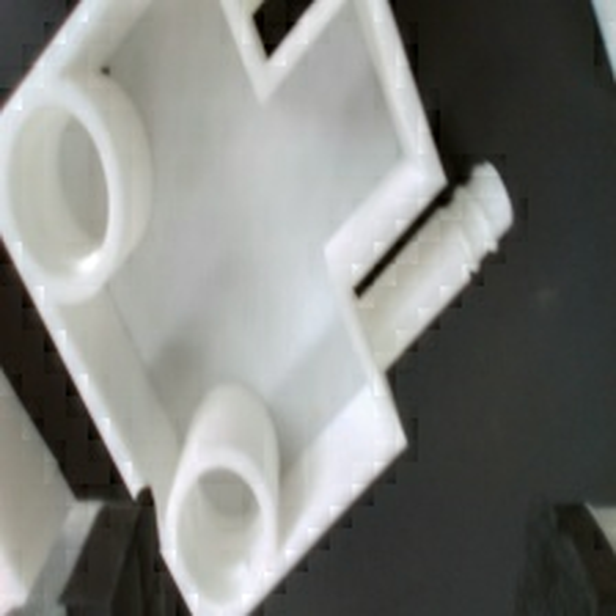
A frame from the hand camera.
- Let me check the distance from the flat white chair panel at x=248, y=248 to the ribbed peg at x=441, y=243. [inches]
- 2.4 inches
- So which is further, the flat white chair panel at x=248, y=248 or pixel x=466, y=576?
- Pixel x=466, y=576
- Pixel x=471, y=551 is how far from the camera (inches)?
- 6.6 inches
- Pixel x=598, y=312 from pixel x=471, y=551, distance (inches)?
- 2.6 inches
